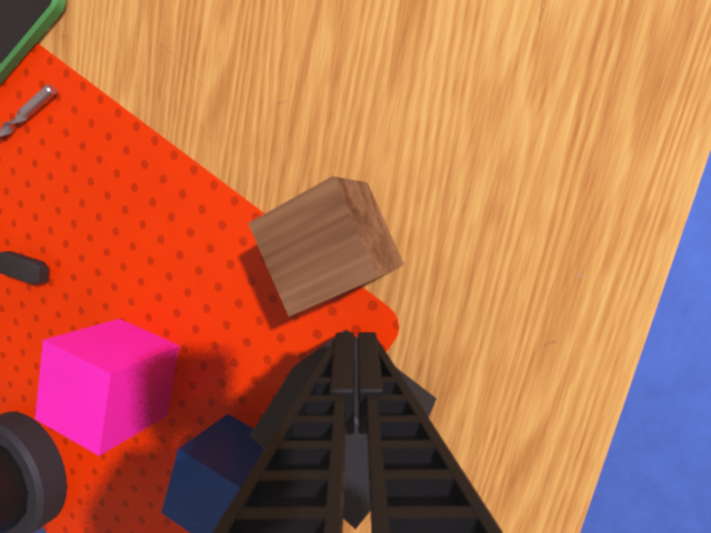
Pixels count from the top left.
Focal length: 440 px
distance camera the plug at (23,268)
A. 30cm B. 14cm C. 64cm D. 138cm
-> A.
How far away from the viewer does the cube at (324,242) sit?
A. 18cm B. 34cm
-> A.
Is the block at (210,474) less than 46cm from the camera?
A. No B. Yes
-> B.
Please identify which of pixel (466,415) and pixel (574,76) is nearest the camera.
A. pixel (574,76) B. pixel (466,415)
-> A.
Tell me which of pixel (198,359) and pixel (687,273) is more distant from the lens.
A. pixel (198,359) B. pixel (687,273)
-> B.
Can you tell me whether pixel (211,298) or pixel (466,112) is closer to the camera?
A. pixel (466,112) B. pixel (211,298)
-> A.
